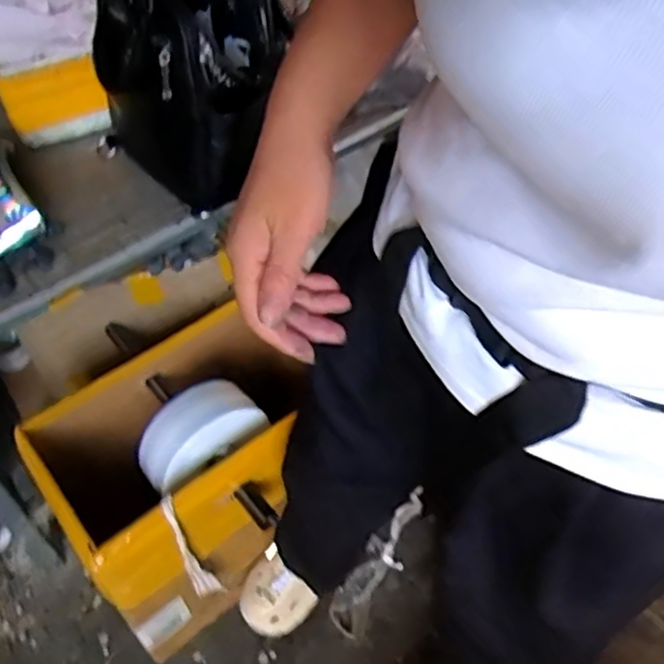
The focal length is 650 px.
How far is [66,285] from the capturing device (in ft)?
2.007

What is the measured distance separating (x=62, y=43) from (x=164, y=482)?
57.9 centimetres

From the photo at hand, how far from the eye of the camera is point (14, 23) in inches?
27.11

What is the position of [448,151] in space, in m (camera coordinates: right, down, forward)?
(0.061, -0.095, 0.338)

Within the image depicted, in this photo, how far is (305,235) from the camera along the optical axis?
0.356 metres

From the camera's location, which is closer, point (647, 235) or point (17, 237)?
point (647, 235)

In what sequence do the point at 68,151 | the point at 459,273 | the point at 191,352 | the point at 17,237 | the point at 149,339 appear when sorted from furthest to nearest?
1. the point at 149,339
2. the point at 191,352
3. the point at 68,151
4. the point at 17,237
5. the point at 459,273

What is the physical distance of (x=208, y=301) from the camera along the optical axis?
118.4cm

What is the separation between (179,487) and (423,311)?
618mm

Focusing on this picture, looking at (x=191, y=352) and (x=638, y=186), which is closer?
(x=638, y=186)

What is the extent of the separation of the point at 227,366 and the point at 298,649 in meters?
0.467

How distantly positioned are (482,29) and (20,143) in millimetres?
659

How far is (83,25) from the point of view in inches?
29.00

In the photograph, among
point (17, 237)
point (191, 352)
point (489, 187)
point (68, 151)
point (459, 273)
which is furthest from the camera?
point (191, 352)

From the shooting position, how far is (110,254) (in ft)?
2.049

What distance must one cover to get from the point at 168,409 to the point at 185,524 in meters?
0.155

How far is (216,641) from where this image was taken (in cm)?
110.6

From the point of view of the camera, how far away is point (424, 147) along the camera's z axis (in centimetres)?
36.6

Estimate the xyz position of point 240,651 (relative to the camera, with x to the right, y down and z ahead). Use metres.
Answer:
(-0.149, 0.511, 1.093)

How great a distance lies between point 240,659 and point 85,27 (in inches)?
37.69

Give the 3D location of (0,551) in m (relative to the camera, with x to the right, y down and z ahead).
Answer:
(-0.610, 0.400, 1.216)

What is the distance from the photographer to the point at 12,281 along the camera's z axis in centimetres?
60.6

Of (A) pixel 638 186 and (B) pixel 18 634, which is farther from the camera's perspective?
(B) pixel 18 634
